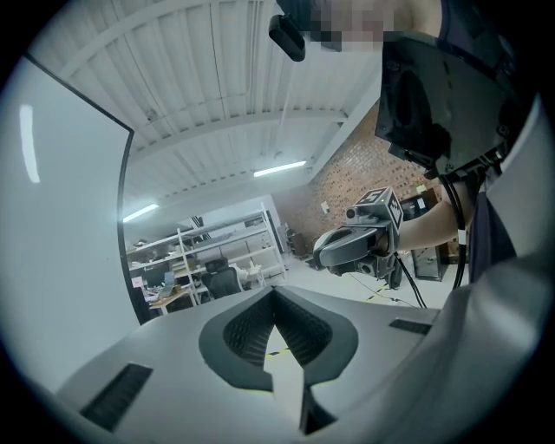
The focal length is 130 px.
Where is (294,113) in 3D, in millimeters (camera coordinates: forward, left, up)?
(1736, -333, 1634)

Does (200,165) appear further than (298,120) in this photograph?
Yes

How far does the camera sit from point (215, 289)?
154.3 cm

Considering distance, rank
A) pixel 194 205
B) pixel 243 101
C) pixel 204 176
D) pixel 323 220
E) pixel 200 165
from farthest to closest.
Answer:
1. pixel 323 220
2. pixel 194 205
3. pixel 204 176
4. pixel 200 165
5. pixel 243 101

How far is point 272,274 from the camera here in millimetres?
4111

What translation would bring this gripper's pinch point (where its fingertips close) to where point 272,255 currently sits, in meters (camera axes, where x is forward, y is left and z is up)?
(3.689, 0.026, -1.102)

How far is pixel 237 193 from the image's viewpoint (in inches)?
135.57

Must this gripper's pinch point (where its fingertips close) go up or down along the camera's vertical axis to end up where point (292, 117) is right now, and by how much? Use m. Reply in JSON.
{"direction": "up", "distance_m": 1.572}

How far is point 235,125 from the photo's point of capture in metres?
1.558

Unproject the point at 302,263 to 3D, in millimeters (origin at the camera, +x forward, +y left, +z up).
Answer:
(4583, -1059, -1710)

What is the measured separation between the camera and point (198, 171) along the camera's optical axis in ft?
7.977

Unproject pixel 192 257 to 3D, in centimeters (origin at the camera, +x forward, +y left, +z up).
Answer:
(276.6, 193.8, -97.0)

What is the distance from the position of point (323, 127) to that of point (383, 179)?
5.148 ft

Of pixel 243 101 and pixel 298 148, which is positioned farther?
pixel 298 148

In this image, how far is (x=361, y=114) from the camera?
5.295 ft

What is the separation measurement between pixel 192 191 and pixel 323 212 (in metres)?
3.627

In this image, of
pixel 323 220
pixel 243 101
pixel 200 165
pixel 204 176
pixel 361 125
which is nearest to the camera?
pixel 243 101

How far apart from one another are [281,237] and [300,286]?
16.979ft

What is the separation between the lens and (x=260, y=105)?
151.9cm

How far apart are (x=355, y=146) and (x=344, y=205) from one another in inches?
52.33

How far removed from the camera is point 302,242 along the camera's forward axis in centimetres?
524.4

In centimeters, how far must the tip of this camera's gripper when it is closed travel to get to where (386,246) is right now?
19.6

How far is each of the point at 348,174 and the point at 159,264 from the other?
4455 mm

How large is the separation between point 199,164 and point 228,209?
3.461m

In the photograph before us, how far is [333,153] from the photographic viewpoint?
8.657 ft

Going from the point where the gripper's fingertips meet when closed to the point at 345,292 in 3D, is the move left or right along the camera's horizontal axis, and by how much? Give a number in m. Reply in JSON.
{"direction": "right", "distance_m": 1.122}

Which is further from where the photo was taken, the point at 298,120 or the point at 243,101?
the point at 298,120
